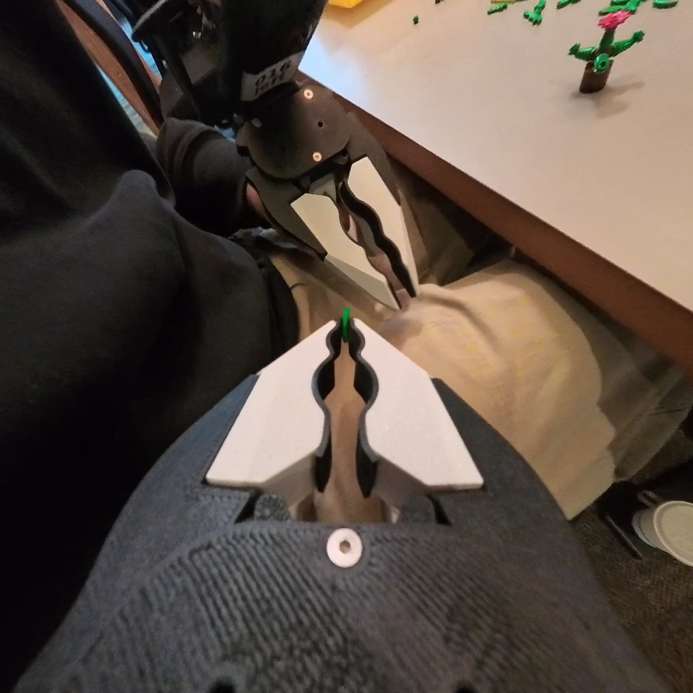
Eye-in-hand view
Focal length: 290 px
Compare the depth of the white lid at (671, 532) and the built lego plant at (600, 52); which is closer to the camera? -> That's the built lego plant.
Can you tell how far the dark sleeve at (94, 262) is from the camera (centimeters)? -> Somewhere near 13.8 centimeters.
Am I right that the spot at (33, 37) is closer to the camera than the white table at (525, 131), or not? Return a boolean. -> true
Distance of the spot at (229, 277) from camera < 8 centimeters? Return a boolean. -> false
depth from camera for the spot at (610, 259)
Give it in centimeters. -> The spot at (610, 259) sits about 15.2 centimeters away.
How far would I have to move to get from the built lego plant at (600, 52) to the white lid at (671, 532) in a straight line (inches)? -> Just about 25.8 inches.
